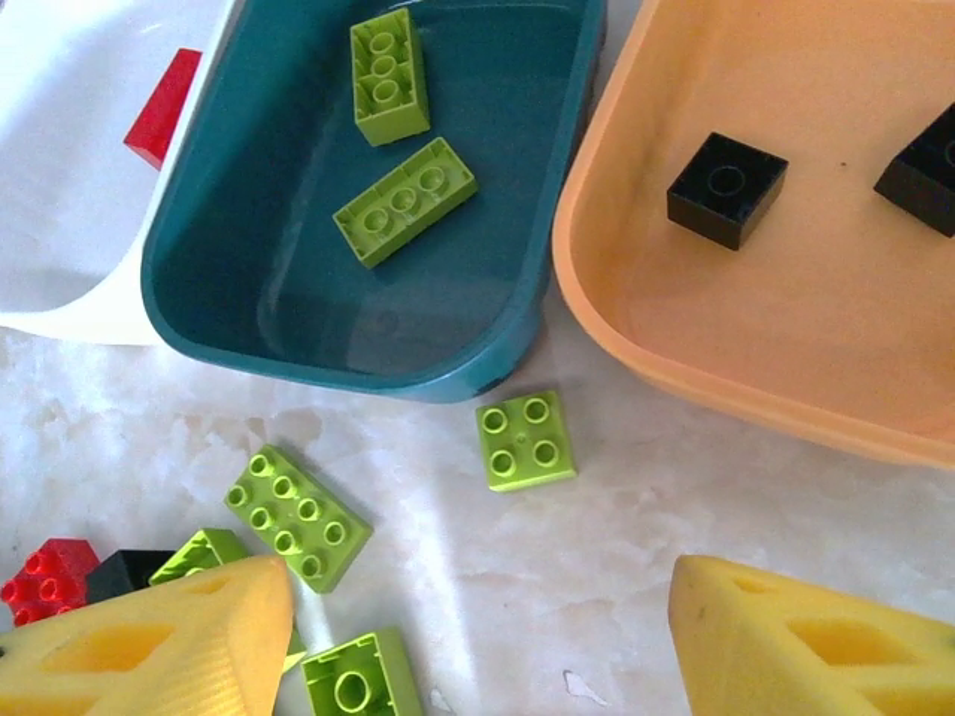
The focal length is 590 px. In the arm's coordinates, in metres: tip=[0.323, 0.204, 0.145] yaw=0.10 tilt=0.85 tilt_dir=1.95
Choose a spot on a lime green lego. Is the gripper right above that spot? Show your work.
Lime green lego: pixel (433, 182)
Where the gripper would land: (587, 582)
Error right in the image ≈ -0.059 m
Error up in the image ≈ 0.177 m
Image right, in the arm's axes = (cos(yaw), sin(yaw)) = (cos(0.10), sin(0.10)) = (0.995, 0.100)
Image up, in the arm's axes = (-sin(yaw), cos(yaw)) = (-0.100, 0.995)
Move = error right × image right + error up × image up = -0.059 × (0.995, 0.100) + 0.177 × (-0.100, 0.995) = (-0.076, 0.170) m
Target = tip + move = (0.323, 0.204) + (-0.076, 0.170) = (0.247, 0.374) m
Length of the move = √((-0.076)² + 0.170²) = 0.186 m
Lined up (within 0.02 m)? 0.186 ≥ 0.02, so no
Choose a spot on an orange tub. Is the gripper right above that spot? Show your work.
Orange tub: pixel (813, 334)
Where the gripper would land: (587, 582)
Error right in the image ≈ 0.090 m
Error up in the image ≈ 0.085 m
Image right, in the arm's axes = (cos(yaw), sin(yaw)) = (cos(0.10), sin(0.10)) = (0.995, 0.100)
Image up, in the arm's axes = (-sin(yaw), cos(yaw)) = (-0.100, 0.995)
Move = error right × image right + error up × image up = 0.090 × (0.995, 0.100) + 0.085 × (-0.100, 0.995) = (0.081, 0.094) m
Target = tip + move = (0.323, 0.204) + (0.081, 0.094) = (0.404, 0.298) m
Length of the move = √(0.081² + 0.094²) = 0.124 m
Lined up (within 0.02 m)? 0.124 ≥ 0.02, so no
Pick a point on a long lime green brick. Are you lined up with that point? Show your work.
Long lime green brick: pixel (293, 513)
Where the gripper would land: (587, 582)
Error right in the image ≈ -0.119 m
Error up in the image ≈ 0.027 m
Image right, in the arm's axes = (cos(yaw), sin(yaw)) = (cos(0.10), sin(0.10)) = (0.995, 0.100)
Image up, in the arm's axes = (-sin(yaw), cos(yaw)) = (-0.100, 0.995)
Move = error right × image right + error up × image up = -0.119 × (0.995, 0.100) + 0.027 × (-0.100, 0.995) = (-0.121, 0.015) m
Target = tip + move = (0.323, 0.204) + (-0.121, 0.015) = (0.202, 0.219) m
Length of the move = √((-0.121)² + 0.015²) = 0.122 m
Lined up (within 0.02 m)? 0.122 ≥ 0.02, so no
